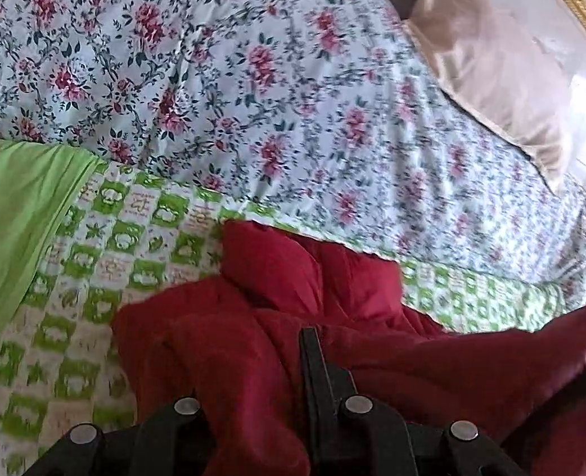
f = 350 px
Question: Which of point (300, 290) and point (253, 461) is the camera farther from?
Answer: point (300, 290)

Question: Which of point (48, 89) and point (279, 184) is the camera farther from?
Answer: point (279, 184)

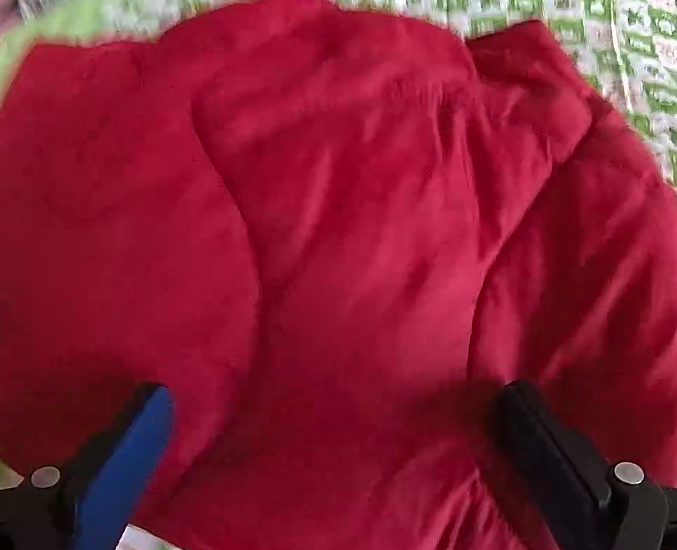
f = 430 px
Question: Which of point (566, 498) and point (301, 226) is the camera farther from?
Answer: point (301, 226)

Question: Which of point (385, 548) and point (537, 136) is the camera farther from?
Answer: point (537, 136)

